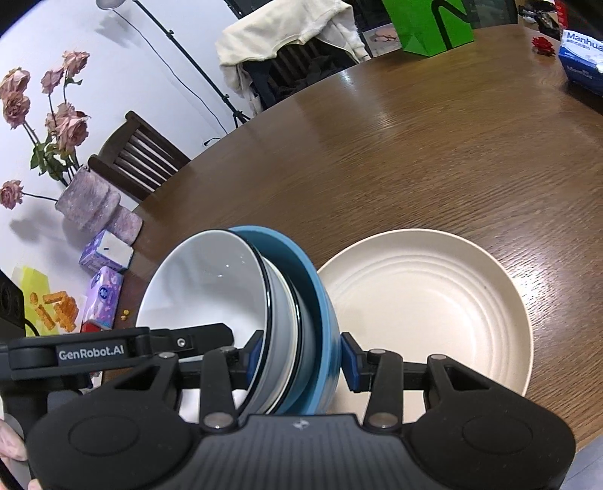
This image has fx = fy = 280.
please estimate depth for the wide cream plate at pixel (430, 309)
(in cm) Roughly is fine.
It's about 22 centimeters away.
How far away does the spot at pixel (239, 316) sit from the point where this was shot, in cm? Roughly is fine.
17 centimeters, roughly.
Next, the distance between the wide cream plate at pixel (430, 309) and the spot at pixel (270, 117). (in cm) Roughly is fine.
I'd say 57 centimeters.
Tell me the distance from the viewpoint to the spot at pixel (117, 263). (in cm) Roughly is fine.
That's 55 centimeters.
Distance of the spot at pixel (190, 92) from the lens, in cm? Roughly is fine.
Roughly 134 centimeters from the viewpoint.
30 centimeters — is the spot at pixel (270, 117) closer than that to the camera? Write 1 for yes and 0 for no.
0
